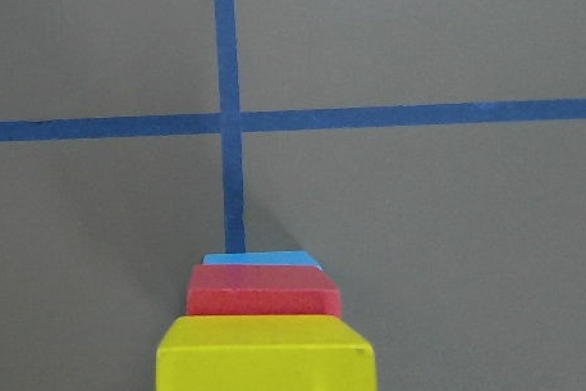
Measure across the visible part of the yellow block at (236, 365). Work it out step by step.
Physical span ≈ 5.6 cm
Opposite edges: (156, 365), (374, 365)
Span in pixels = 374 − 156 = 218 px
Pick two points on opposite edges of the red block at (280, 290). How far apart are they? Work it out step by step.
Physical span ≈ 5.2 cm
Opposite edges: (188, 289), (338, 291)
Span in pixels = √((338 − 188)² + (291 − 289)²) = 150 px
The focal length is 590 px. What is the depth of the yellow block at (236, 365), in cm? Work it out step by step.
Distance from the camera = focal length × physical span ÷ span in pixels = 590 × 5.6 ÷ 218 = 15.2 cm
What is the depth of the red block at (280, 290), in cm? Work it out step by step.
Distance from the camera = focal length × physical span ÷ span in pixels = 590 × 5.2 ÷ 150 = 20.5 cm
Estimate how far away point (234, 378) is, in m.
0.151
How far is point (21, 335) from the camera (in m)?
0.288
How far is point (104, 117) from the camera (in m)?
0.296
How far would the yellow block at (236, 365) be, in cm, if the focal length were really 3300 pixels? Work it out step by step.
Distance from the camera = focal length × physical span ÷ span in pixels = 3300 × 5.6 ÷ 218 = 84.8 cm
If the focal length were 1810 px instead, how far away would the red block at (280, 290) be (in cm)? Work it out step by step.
Distance from the camera = focal length × physical span ÷ span in pixels = 1810 × 5.2 ÷ 150 = 62.7 cm
